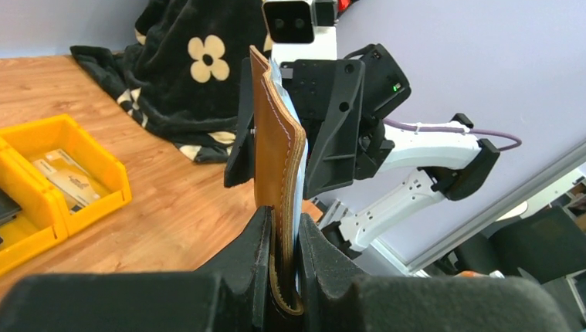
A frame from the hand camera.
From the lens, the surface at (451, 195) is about 55cm away.
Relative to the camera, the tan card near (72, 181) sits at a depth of 55cm.
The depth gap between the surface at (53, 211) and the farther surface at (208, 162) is 34cm.
